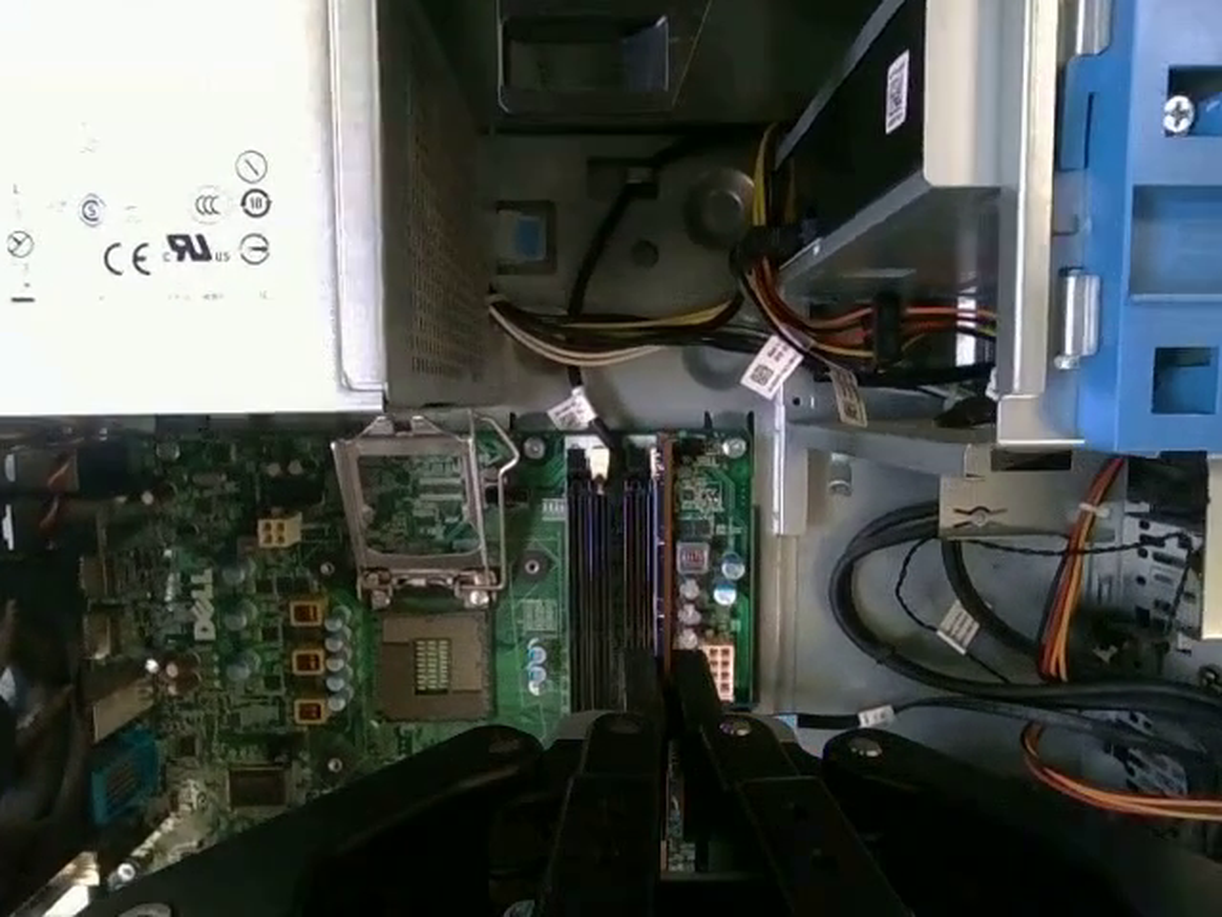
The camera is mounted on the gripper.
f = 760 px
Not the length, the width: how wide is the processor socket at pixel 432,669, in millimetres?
Roughly 40 mm.
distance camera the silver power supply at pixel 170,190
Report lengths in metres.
It's about 0.125 m away.
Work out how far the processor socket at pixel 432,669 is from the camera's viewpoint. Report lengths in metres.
Maybe 0.278 m.
